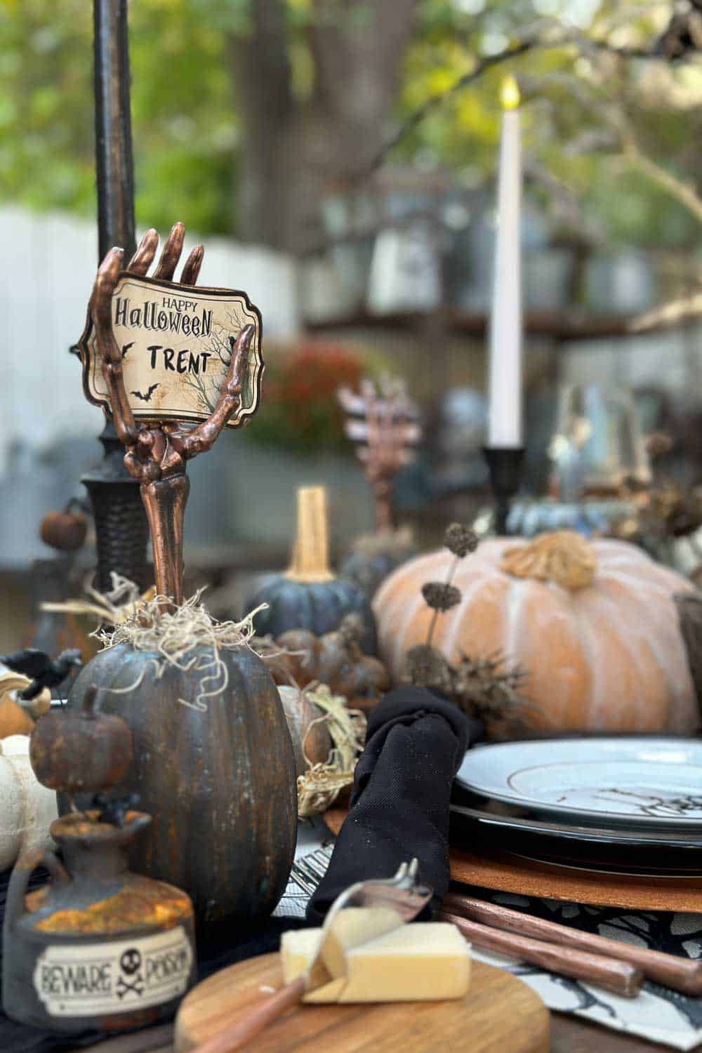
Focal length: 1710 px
Operator: Edge to edge, how wide is the white taper candle, in centimeters? Return JSON.
Robot: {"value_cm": 1.9}
Operator: closest to cam between the block of cheese @ column 387, row 966 and the copper skeleton hand place card holder @ column 168, row 375? Return JSON.
Robot: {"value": "block of cheese"}
Operator: Roughly how long would you say the white taper candle is, in centimeters? Return JSON.
Robot: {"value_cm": 27.2}
Operator: How far is the place card sign @ column 175, row 349 from the white taper candle @ column 506, row 282, in centimeters? Return JSON.
Robot: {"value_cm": 50.9}
Operator: Is the copper skeleton hand place card holder @ column 168, row 375 small enough across to fit a 4 cm opening? Return JSON.
Robot: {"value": false}
Operator: Say how far the block of cheese @ column 387, row 966 is from the black cloth napkin @ column 400, row 794. Report lengths in centimeters. Return JSON.
Robot: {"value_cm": 14.5}
Operator: Please work out how wide the place card sign is. Report lengths in centimeters. Return JSON.
Robot: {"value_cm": 8.6}
